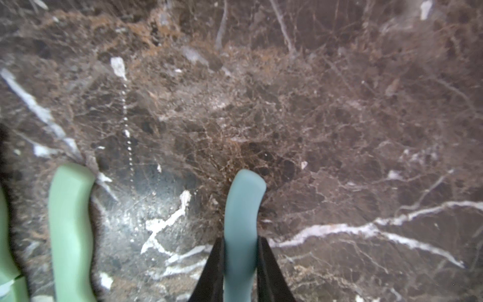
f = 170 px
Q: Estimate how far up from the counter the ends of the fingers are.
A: 18 mm
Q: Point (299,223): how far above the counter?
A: 0 mm
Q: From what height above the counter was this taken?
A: 106 mm
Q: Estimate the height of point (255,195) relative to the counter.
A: 17 mm
